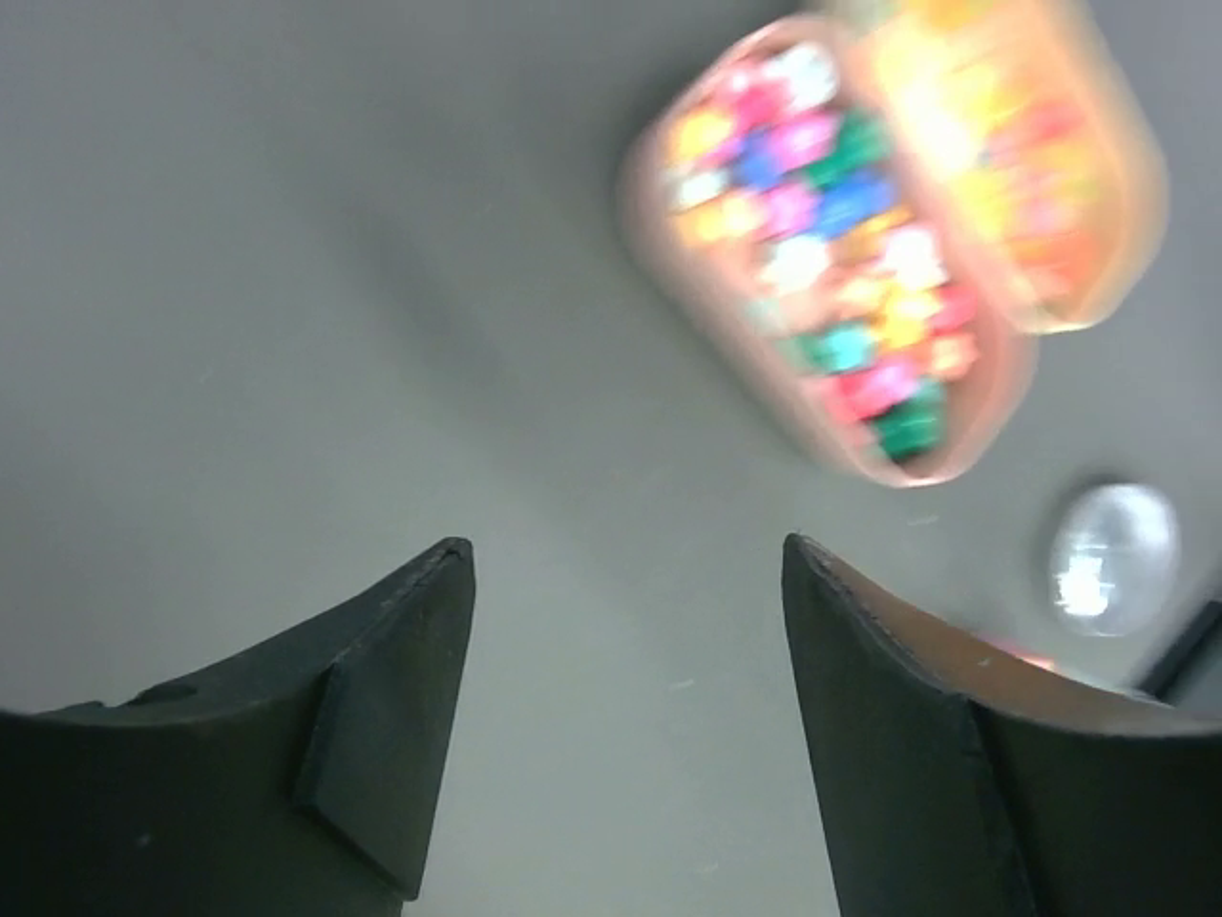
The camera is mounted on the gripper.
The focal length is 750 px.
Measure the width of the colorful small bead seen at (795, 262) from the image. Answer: approx. 0.022 meters
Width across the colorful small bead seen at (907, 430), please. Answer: approx. 0.023 meters
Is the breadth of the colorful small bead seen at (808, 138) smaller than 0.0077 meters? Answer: nope
